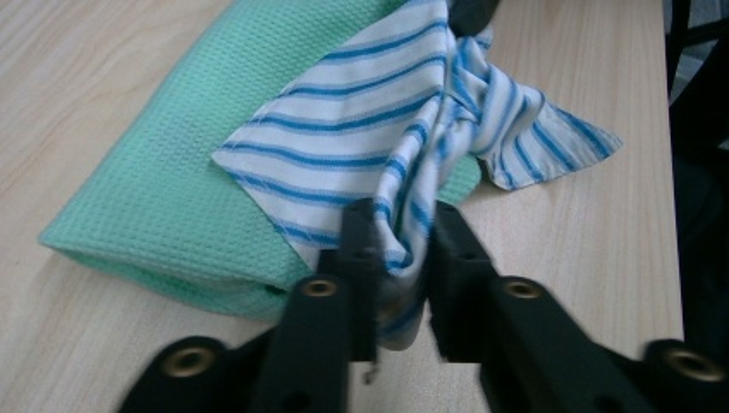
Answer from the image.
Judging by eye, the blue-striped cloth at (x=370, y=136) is 0.11 m from the camera.
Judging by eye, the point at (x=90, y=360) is 0.12 m from the camera.
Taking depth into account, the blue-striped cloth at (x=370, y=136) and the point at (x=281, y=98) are 0.04 m apart.
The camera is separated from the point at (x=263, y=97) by 0.14 m.
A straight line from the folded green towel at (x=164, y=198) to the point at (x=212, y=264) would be 0.03 m long.
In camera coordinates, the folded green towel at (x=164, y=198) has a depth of 0.12 m.
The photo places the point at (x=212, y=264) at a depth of 0.11 m.
